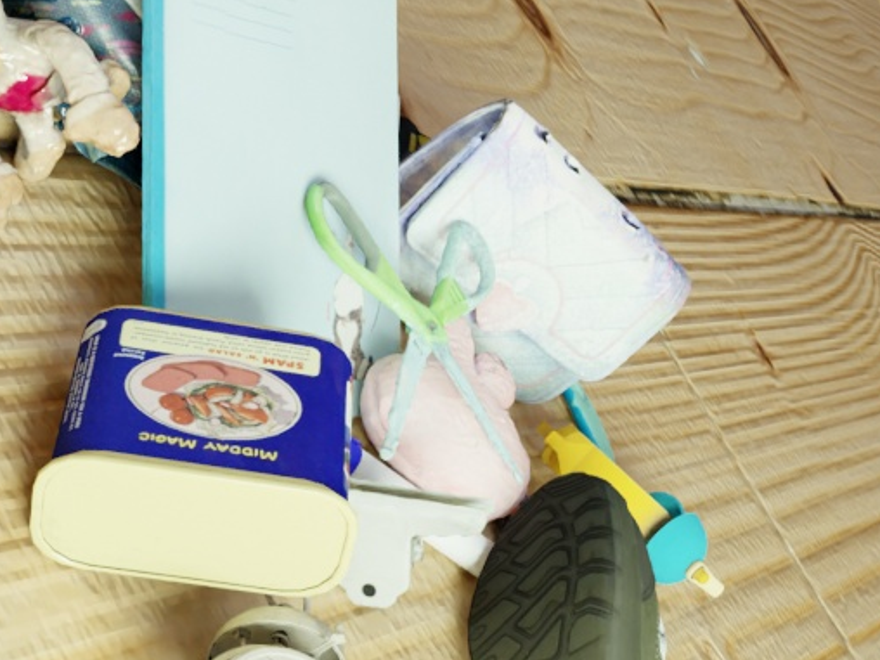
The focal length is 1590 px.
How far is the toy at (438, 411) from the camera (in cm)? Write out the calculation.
Edges: (385, 355), (508, 513)
Actual size parallel to the image plane: about 10.0 cm
Size in the image = sqrt((508 - 385)^2 + (513 - 355)^2) = 200 px
Depth = focal length * actual size / size in the image = 1590 * 10.0 / 200 = 79.5 cm
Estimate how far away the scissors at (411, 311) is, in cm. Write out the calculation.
Edges: (313, 182), (519, 478)
Actual size parallel to the image plane: about 17.1 cm
Size in the image = sqrt((519 - 313)^2 + (478 - 182)^2) = 361 px
Depth = focal length * actual size / size in the image = 1590 * 17.1 / 361 = 75.3 cm
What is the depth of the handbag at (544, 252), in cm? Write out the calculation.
Edges: (425, 144), (626, 362)
Actual size parallel to the image plane: about 16.1 cm
Size in the image = sqrt((626 - 425)^2 + (362 - 144)^2) = 297 px
Depth = focal length * actual size / size in the image = 1590 * 16.1 / 297 = 86.2 cm
